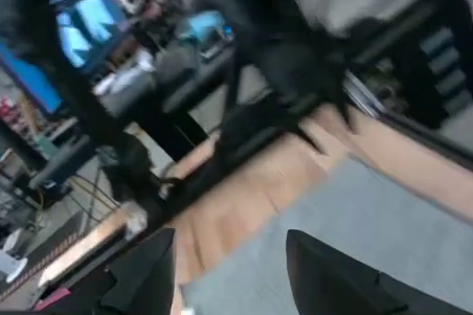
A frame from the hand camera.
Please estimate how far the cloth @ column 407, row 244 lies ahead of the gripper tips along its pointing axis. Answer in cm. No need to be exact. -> ~18 centimeters
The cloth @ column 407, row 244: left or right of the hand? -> right
